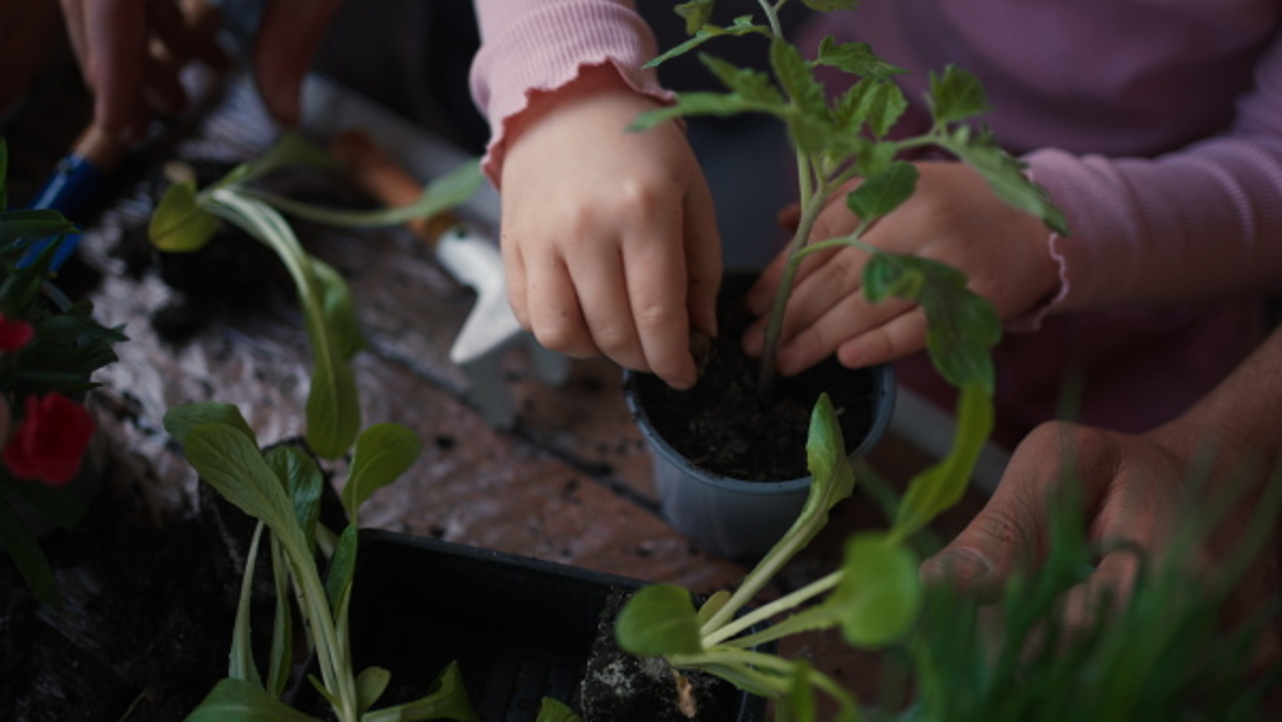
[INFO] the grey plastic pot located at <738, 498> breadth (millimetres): 90
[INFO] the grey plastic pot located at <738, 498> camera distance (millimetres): 476
